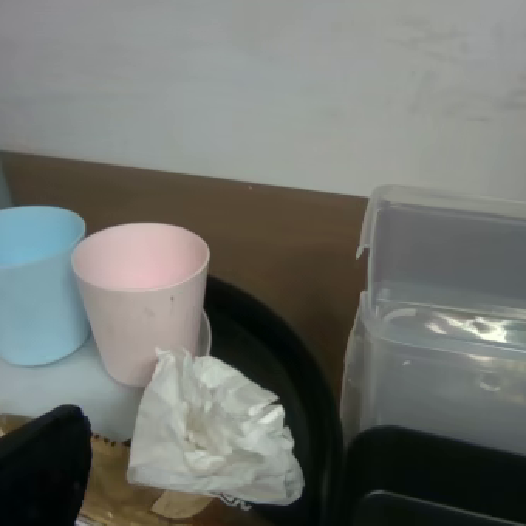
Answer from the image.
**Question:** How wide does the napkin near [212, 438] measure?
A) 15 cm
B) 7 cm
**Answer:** B

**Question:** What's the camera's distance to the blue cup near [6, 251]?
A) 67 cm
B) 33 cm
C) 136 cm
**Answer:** B

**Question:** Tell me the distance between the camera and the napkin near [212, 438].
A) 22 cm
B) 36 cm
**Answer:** A

